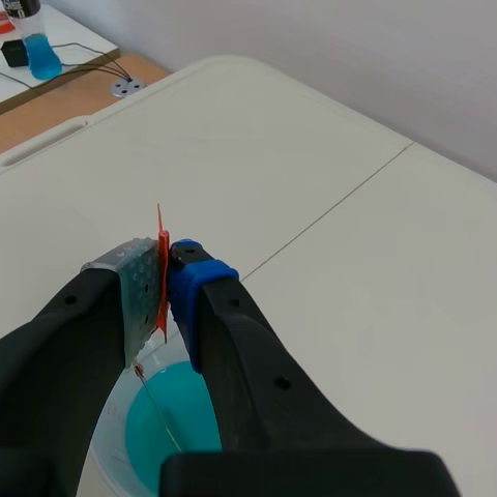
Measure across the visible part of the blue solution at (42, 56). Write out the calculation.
Physical size ~ 5.9 cm
Opposite edges: (28, 62), (53, 52)
Apparent size = sqrt((53 - 28)**2 + (62 - 52)**2) = 27 px
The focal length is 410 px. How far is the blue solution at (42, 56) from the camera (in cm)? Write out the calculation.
Depth = focal length * physical size / apparent size = 410 * 5.9 / 27 = 89.6 cm
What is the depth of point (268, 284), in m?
0.314
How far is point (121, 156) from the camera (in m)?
0.412
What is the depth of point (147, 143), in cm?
42.1
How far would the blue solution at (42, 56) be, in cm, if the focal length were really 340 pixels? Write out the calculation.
Depth = focal length * physical size / apparent size = 340 * 5.9 / 27 = 74.3 cm
